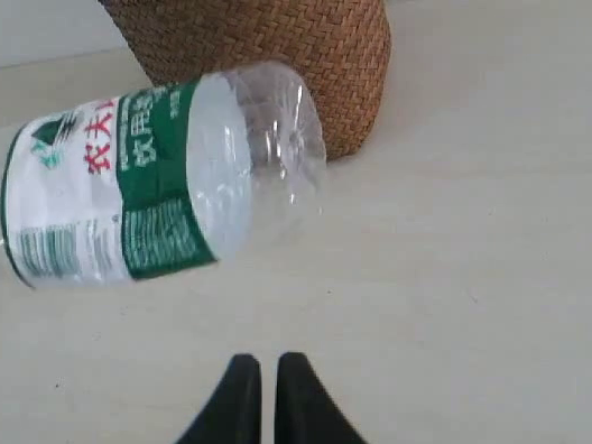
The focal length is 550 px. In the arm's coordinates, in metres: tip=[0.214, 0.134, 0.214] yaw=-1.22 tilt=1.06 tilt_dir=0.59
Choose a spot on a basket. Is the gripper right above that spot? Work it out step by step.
Basket: at (271, 56)
Going straight down, the gripper lands: below the picture
Gap right in the picture ≈ -0.040 m
Gap up in the picture ≈ 0.294 m
Picture right, in the arm's axes = (cos(yaw), sin(yaw)) = (cos(-1.22), sin(-1.22)) = (0.344, -0.939)
Picture up, in the arm's axes = (-sin(yaw), cos(yaw)) = (0.939, 0.344)
Move = gap right × picture right + gap up × picture up = -0.040 × (0.344, -0.939) + 0.294 × (0.939, 0.344) = (0.262, 0.139) m
New position = tip + move = (0.214, 0.134) + (0.262, 0.139) = (0.476, 0.273) m
Length of the move = √(0.262² + 0.139²) = 0.297 m
Lined up (within 0.02 m)? 0.297 ≥ 0.02, so no
